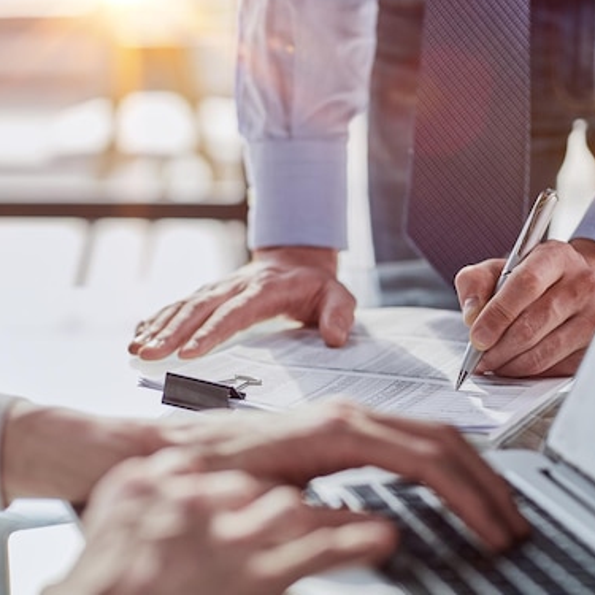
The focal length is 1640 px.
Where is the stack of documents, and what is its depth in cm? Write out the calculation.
Pixel: (380, 372)
Edges: (145, 378), (564, 387)
Apparent size = √((564 − 145)² + (387 − 378)²) = 419 px
True size ≈ 25.7 cm
Distance from the camera = focal length × true size / apparent size = 1640 × 25.7 / 419 = 100.6 cm
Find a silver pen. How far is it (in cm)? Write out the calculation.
Pixel: (514, 259)
Edges: (456, 389), (552, 189)
Apparent size = √((552 − 456)² + (389 − 189)²) = 222 px
True size ≈ 13.3 cm
Distance from the camera = focal length × true size / apparent size = 1640 × 13.3 / 222 = 98.3 cm
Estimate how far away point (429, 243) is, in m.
1.169
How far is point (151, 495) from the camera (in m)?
0.734
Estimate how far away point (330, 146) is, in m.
1.349
